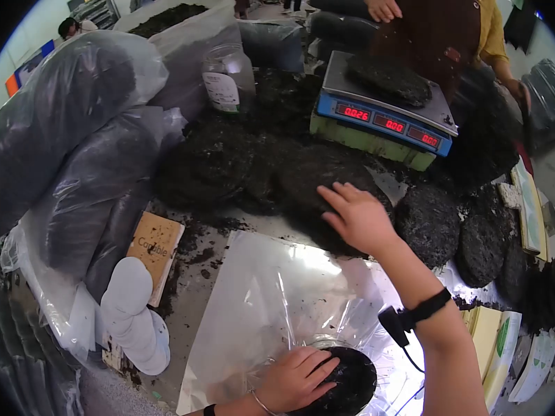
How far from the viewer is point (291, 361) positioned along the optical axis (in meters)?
0.26

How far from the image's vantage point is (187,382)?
0.32m

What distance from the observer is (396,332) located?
0.794 feet

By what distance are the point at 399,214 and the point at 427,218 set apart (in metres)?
0.07

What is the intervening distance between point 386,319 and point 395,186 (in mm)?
367

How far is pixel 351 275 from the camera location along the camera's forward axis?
1.318 feet

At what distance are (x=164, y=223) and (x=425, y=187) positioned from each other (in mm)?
650

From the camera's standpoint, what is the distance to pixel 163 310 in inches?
15.71

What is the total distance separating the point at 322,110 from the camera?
0.43m

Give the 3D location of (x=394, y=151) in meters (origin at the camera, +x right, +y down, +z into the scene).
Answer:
(0.313, -0.156, 0.501)

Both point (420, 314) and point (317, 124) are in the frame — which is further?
point (317, 124)

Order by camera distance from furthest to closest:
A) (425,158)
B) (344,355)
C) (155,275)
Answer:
(425,158) → (155,275) → (344,355)

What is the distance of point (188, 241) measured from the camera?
462mm

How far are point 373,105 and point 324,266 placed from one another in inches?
14.24

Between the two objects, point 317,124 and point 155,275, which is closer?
point 155,275

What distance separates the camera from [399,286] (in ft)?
0.87

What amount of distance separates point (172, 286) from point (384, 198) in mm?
526

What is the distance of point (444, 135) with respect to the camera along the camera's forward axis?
1.213 feet

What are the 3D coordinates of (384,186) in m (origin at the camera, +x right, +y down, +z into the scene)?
(0.276, -0.059, 0.506)

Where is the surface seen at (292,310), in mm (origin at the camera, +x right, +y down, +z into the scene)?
(27, 187, 361)

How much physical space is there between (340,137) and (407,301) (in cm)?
43.4

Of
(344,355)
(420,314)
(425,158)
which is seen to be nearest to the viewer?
(420,314)
